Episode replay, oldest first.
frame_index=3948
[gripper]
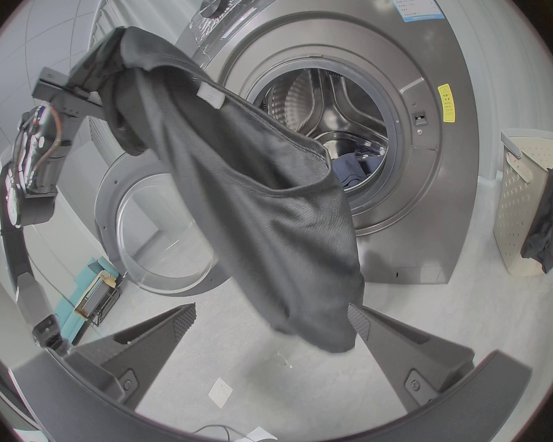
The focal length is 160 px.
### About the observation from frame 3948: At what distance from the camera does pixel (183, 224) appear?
376mm.

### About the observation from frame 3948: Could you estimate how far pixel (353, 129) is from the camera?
455mm.

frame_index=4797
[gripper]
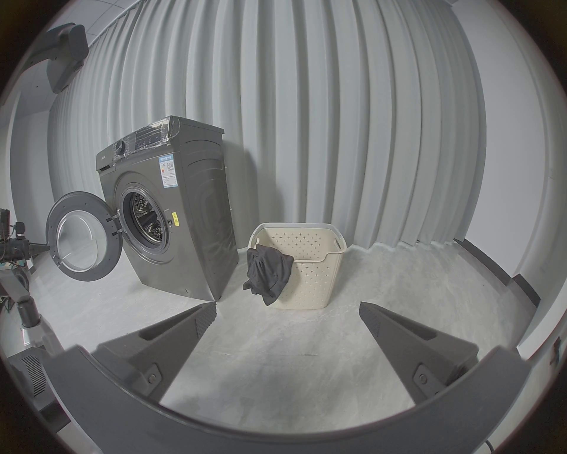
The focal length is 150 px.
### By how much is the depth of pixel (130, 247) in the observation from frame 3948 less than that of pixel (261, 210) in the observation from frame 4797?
677mm.

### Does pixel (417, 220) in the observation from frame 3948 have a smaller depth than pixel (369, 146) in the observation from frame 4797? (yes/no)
Yes.

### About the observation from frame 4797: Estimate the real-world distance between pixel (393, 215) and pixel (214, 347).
1381mm.

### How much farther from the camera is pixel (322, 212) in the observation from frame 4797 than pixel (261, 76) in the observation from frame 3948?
780mm.

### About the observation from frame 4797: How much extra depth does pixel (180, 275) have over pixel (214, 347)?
134mm.

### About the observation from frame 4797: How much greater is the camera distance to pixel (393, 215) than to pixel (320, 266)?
463mm.

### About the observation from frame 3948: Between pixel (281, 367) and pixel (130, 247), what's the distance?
560mm.

